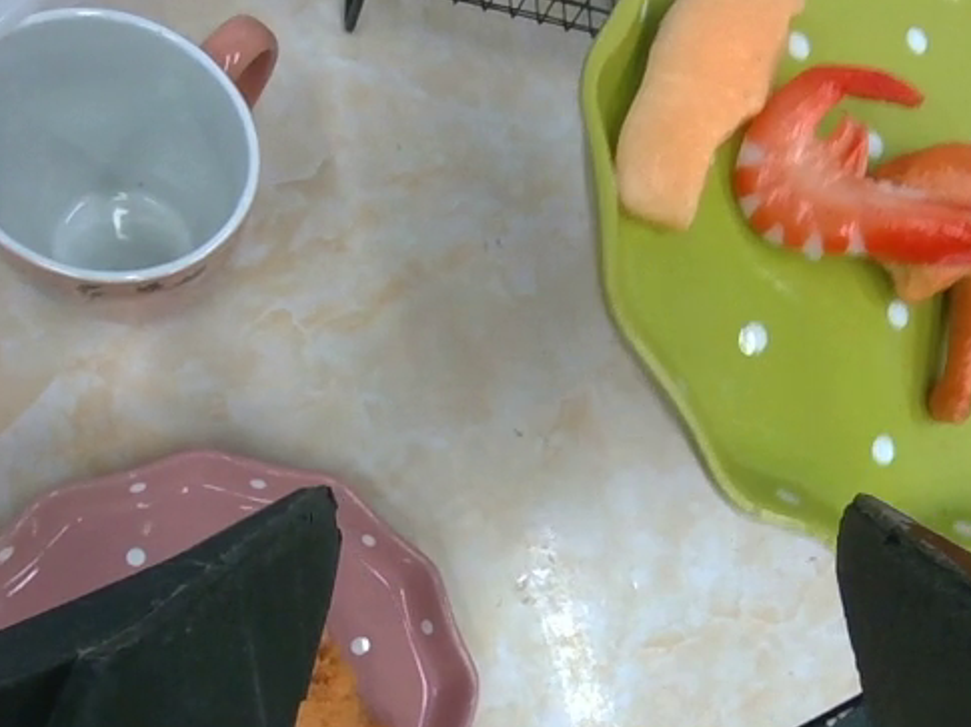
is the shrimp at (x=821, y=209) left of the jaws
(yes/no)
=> No.
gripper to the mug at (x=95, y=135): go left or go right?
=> Left.
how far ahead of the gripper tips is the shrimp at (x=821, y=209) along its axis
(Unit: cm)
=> 9 centimeters.
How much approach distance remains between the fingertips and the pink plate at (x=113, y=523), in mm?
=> 84 millimeters.
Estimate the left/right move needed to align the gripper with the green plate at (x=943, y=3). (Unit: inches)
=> Right: 4 inches.
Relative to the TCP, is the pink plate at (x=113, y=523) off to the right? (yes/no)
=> No.
